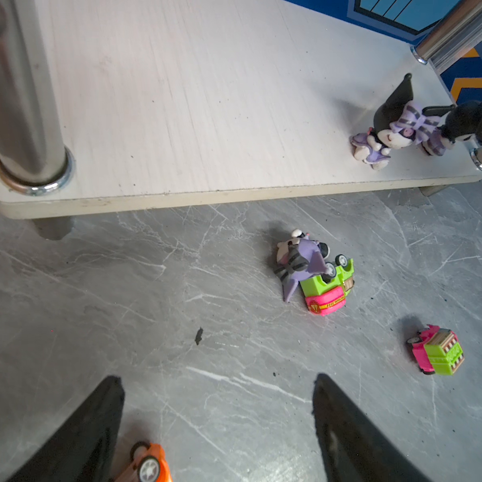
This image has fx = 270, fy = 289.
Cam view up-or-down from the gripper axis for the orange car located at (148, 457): down
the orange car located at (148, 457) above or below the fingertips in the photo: below
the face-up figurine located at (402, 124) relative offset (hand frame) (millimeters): right: 137; up: 67; forward: 146
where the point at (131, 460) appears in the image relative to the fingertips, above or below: below
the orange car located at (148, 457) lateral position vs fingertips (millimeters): left: 34
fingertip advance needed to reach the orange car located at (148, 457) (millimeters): 14
